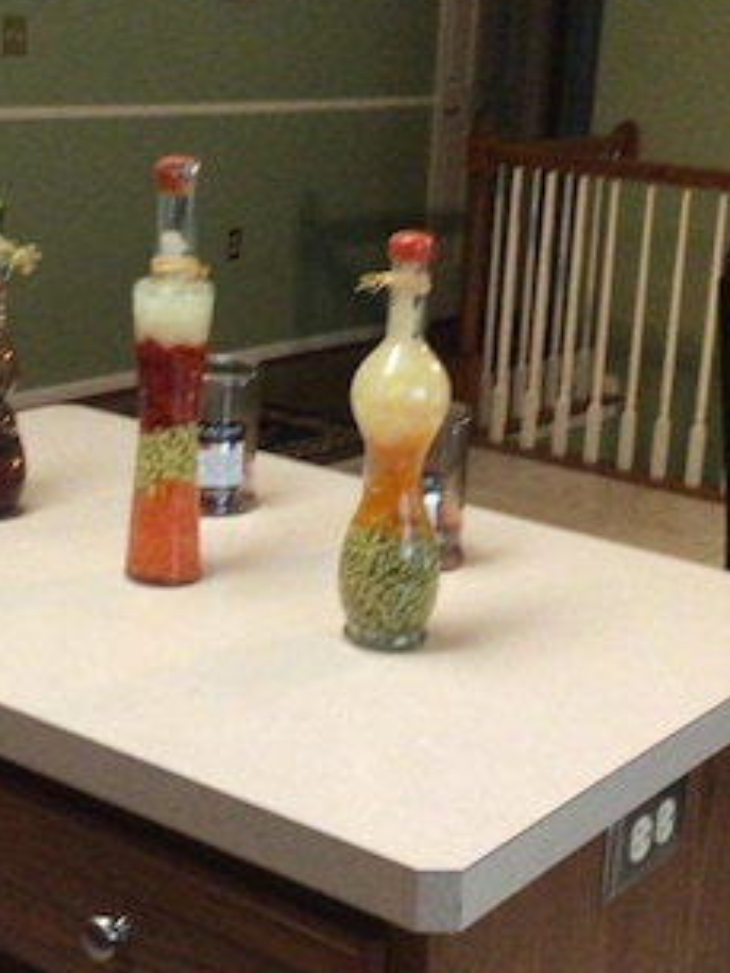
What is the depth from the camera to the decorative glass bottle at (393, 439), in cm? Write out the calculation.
Opposite edges: (406, 229), (385, 653)
Real span parallel to the image plane ≈ 31.1 cm
Apparent span = √((406 - 385)² + (653 - 229)²) = 425 px
Focal length ≈ 1690 px
Distance from the camera = focal length · real span / apparent span = 1690 · 31.1 / 425 = 123.7 cm
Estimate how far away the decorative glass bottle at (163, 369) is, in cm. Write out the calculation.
Opposite edges: (176, 155), (163, 586)
Real span parallel to the image plane ≈ 34.5 cm
Apparent span = √((176 - 163)² + (586 - 155)²) = 431 px
Distance from the camera = focal length · real span / apparent span = 1690 · 34.5 / 431 = 135.3 cm
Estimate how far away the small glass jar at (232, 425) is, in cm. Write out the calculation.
Opposite edges: (233, 356), (222, 516)
Real span parallel to the image plane ≈ 15.4 cm
Apparent span = √((233 - 222)² + (516 - 356)²) = 160 px
Distance from the camera = focal length · real span / apparent span = 1690 · 15.4 / 160 = 162.7 cm
